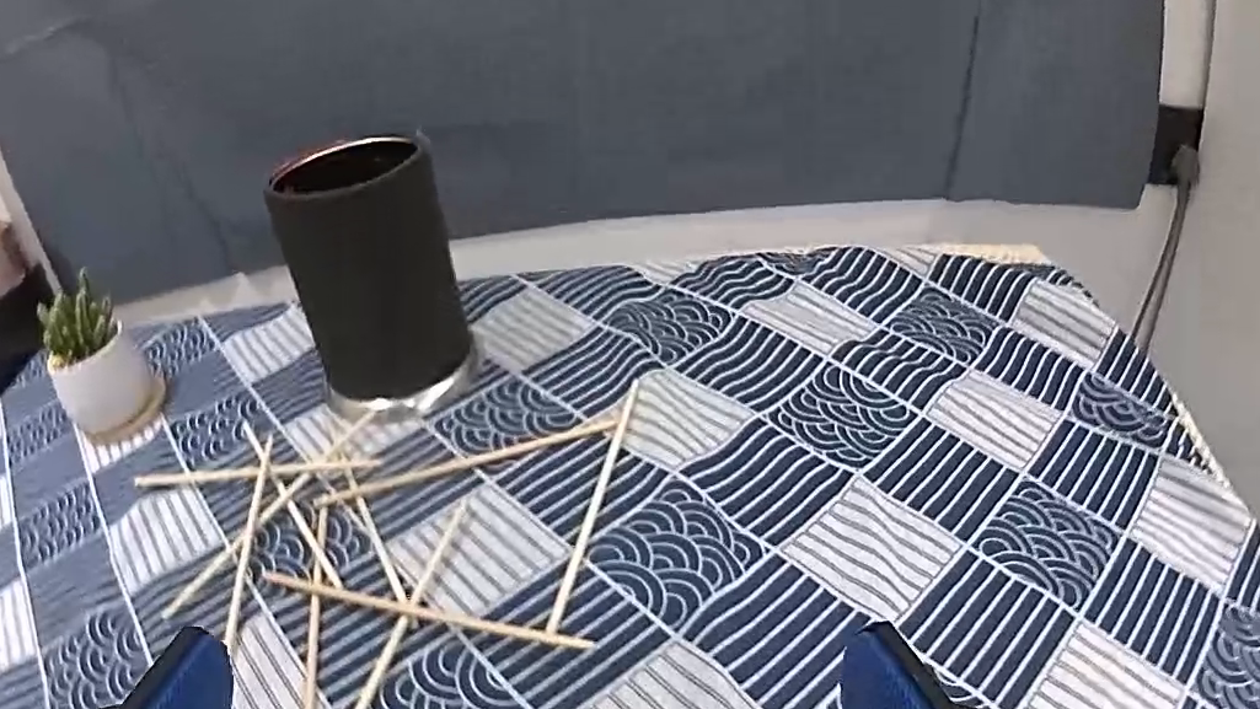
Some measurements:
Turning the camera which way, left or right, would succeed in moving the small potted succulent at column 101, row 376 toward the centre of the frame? Left
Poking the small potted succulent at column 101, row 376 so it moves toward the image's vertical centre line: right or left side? Left
